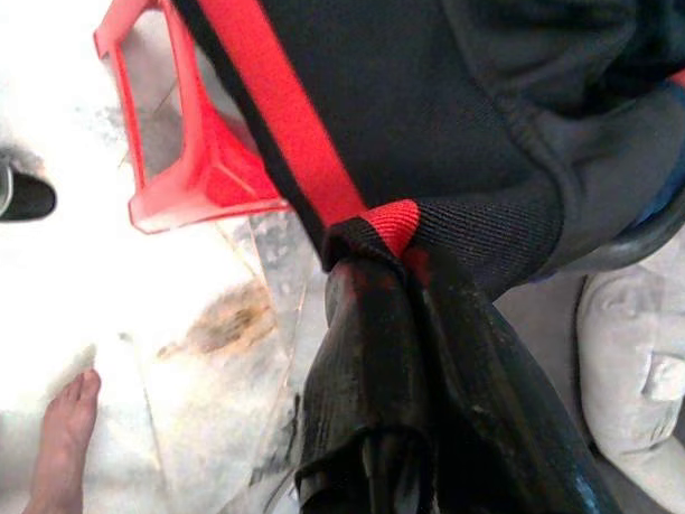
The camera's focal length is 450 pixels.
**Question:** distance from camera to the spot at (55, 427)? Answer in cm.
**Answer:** It's roughly 64.1 centimeters from the lens.

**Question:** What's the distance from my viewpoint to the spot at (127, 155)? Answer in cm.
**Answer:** The spot at (127, 155) sits about 72.6 centimeters away.

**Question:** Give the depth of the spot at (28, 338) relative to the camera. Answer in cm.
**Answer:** Maybe 69.3 centimeters.

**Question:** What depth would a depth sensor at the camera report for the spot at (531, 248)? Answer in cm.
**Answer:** Approximately 11.3 centimeters.

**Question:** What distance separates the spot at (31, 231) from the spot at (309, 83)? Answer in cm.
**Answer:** Looks like 72.0 centimeters.

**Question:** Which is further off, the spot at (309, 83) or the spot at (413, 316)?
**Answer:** The spot at (309, 83), I'd say.

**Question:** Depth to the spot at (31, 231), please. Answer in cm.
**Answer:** Close to 67.7 centimeters.

